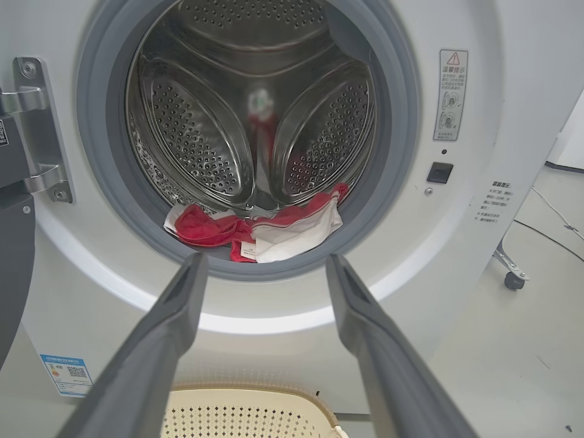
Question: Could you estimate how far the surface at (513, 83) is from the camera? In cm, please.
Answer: 28 cm

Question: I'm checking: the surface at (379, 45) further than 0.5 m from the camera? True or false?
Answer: false

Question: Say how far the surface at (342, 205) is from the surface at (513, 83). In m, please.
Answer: 0.20 m

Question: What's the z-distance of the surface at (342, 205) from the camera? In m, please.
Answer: 0.37 m

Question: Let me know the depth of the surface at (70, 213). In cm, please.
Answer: 32 cm

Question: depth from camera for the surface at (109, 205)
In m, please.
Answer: 0.33 m

